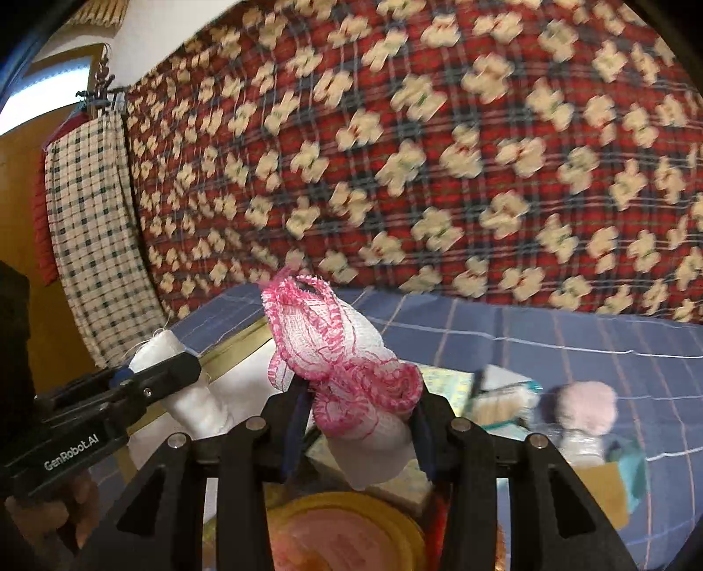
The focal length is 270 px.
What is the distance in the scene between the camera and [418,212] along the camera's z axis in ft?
1.284

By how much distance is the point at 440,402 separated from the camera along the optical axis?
0.088 meters

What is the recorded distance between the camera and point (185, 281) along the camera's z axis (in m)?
0.796

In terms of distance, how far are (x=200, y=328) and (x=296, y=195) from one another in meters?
0.323

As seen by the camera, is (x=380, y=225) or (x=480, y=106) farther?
(x=380, y=225)

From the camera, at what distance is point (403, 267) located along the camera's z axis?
45.4 cm

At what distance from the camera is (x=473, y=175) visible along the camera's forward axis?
0.327m

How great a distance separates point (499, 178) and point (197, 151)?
0.640 metres

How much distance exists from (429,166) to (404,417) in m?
0.359

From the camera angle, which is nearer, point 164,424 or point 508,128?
point 164,424

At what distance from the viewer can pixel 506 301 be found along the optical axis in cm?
41.1

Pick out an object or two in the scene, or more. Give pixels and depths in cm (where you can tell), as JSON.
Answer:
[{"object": "yellow lid", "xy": [352, 527], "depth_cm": 11.9}, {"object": "pink-edged mesh cloth", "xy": [338, 352]}, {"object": "small box", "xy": [602, 483]}, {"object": "pale pink fluffy ball", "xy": [585, 406]}]

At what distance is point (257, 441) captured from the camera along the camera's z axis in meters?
0.070

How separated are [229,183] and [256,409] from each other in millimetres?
471

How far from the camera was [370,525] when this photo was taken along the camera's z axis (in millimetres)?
119

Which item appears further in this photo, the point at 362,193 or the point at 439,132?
the point at 362,193

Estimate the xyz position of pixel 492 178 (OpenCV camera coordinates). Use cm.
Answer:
(19.6, -17.6, 31.9)

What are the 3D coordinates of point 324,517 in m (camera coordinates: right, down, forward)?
(-0.018, 0.132, 0.127)
